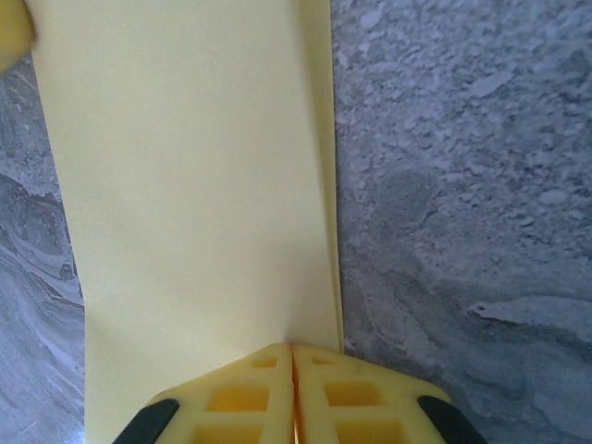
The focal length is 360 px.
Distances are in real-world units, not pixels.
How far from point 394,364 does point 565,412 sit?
3.1 cm

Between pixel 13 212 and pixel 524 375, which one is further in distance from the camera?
pixel 13 212

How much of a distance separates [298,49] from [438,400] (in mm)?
67

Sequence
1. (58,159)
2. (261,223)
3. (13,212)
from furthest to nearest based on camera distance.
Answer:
(13,212)
(58,159)
(261,223)

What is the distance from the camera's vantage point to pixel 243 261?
0.088 meters

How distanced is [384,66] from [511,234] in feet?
0.118

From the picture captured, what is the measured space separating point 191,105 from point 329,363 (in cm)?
6.5

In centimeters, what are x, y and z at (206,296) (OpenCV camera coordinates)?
(-2.5, 2.0, 9.8)

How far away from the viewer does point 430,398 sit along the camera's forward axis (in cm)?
6.2

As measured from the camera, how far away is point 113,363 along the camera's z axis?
13.4 cm

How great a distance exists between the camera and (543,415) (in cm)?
6.7

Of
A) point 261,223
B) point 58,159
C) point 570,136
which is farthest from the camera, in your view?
point 58,159

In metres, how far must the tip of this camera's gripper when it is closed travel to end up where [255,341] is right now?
0.013

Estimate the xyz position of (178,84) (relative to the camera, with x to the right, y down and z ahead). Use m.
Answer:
(-0.027, -0.031, 0.082)

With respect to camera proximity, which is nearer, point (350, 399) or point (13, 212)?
point (350, 399)

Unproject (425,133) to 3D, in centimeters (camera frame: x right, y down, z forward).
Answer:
(2.2, -1.5, 6.2)

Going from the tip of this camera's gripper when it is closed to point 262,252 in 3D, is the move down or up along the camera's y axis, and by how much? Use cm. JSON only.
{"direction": "up", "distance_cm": 2.8}

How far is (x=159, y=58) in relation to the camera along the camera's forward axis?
0.270ft

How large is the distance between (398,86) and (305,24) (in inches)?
0.81

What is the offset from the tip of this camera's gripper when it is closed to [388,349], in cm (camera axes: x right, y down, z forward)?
(1.9, -0.8, -1.5)

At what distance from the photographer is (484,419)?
0.073 meters

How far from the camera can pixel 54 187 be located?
120 mm

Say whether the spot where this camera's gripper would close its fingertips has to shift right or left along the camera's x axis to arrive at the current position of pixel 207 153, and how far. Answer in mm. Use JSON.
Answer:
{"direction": "left", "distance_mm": 22}

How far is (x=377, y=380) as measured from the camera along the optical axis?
0.069 metres

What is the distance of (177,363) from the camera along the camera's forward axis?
114mm

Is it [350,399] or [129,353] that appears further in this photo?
[129,353]

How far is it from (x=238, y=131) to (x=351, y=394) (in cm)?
5.9
